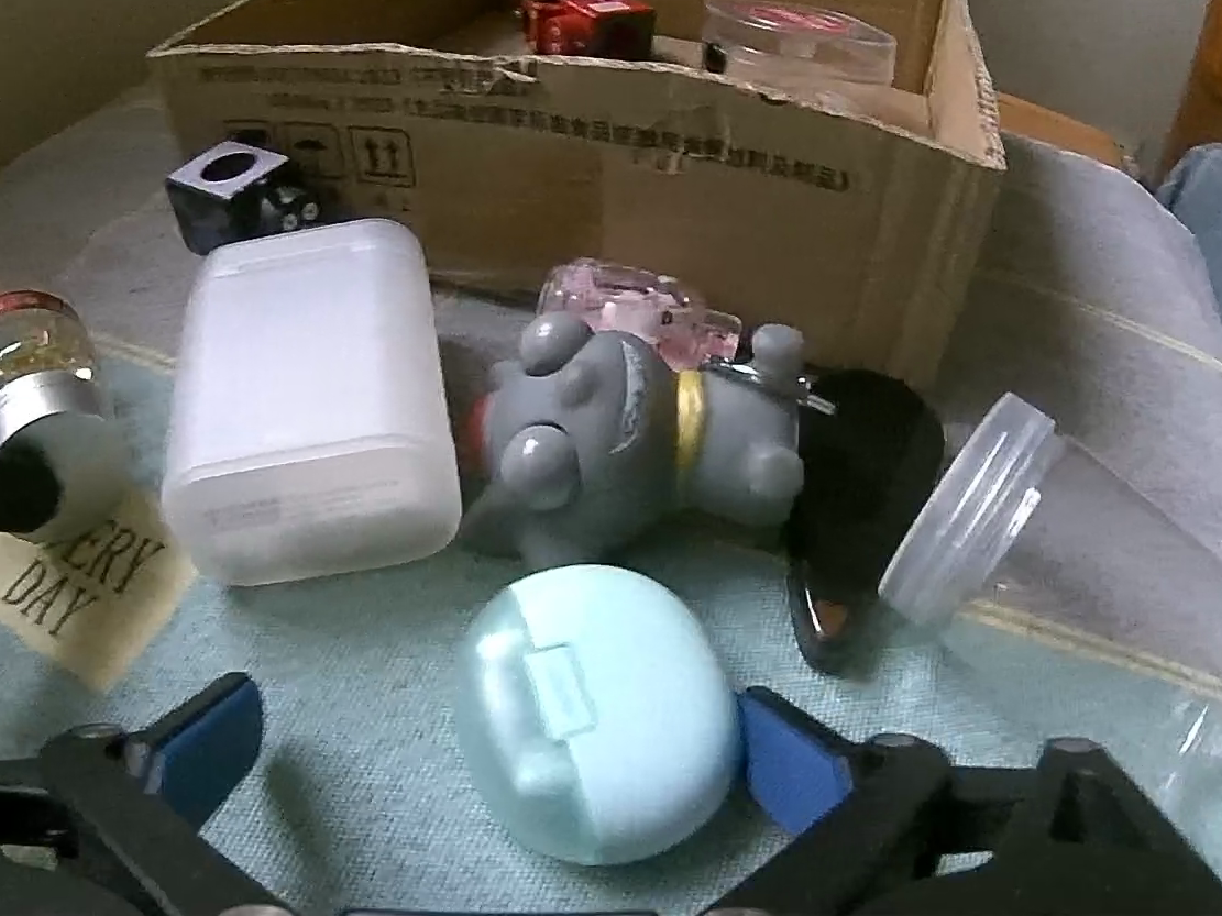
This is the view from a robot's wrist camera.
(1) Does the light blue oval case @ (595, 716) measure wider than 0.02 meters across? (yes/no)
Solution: yes
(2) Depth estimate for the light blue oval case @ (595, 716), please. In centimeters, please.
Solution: 12.5
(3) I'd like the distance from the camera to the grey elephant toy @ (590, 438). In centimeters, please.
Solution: 15.7
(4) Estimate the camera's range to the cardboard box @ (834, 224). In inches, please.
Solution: 7.0
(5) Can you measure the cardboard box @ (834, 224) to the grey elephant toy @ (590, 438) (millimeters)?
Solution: 86
